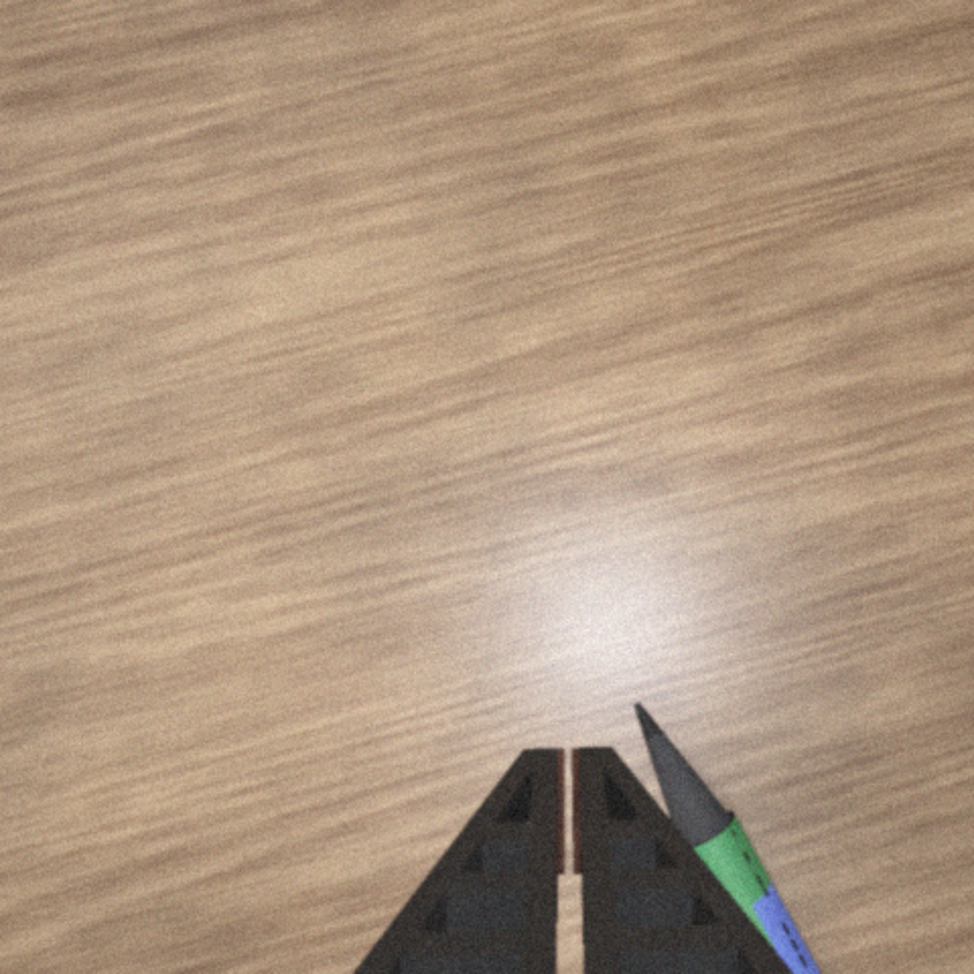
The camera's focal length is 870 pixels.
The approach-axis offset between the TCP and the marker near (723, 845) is 6.5 centimeters.
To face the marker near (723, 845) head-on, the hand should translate 3.7 centimeters to the right and 6.5 centimeters down.
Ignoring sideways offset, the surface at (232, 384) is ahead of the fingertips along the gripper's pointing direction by 12.3 centimeters.
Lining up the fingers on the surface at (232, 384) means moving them 8.8 centimeters to the left and 3.7 centimeters up.
